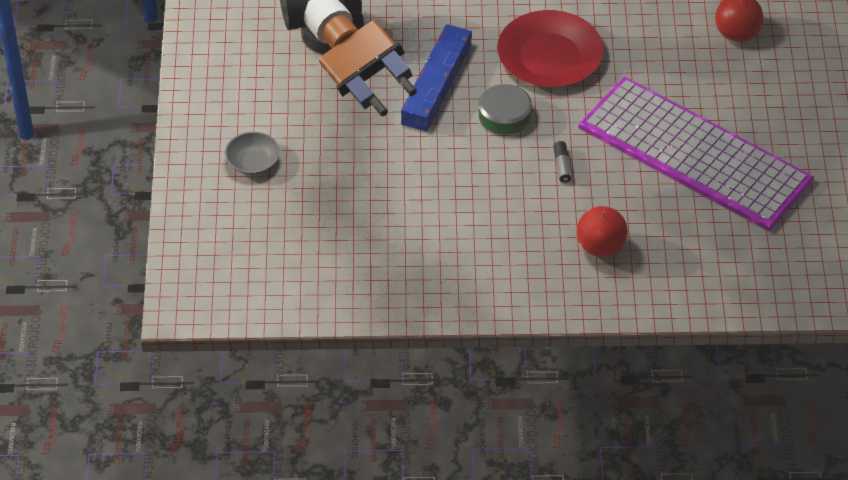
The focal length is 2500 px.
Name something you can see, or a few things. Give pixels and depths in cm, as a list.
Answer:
- battery (562,161): 392.3 cm
- box (436,77): 401.8 cm

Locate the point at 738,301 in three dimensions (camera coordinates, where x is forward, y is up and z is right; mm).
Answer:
(3772, -93, 474)

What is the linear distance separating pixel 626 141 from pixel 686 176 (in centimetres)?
11.6

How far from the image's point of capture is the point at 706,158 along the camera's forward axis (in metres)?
3.932

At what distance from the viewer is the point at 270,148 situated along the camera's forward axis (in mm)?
3955

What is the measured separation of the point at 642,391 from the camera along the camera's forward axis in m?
4.410

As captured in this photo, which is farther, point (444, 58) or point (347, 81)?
point (444, 58)

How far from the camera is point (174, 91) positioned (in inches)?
159.36

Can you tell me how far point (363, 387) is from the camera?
4.416 m

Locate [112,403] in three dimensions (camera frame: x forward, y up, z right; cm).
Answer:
(439.5, -28.7, -54.7)

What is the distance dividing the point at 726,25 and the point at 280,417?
40.92 inches

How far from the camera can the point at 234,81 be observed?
4.062 metres

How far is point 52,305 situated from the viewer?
4534 millimetres

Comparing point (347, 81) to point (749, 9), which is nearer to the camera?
point (347, 81)

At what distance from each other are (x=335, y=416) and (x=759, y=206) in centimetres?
91.8

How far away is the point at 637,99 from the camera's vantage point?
13.162 ft

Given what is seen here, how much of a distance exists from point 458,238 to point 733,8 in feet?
2.047
